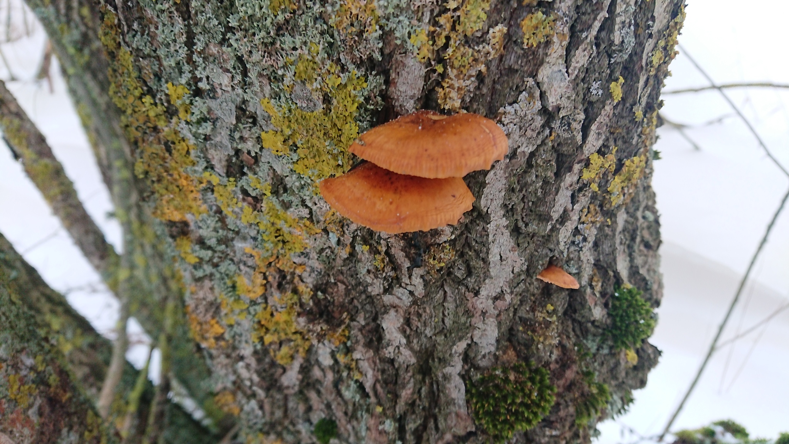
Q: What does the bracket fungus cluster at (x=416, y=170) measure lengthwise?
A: 2.6 inches
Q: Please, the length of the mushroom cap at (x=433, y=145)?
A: 2.2 inches
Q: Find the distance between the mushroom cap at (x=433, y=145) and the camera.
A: 6.3 inches
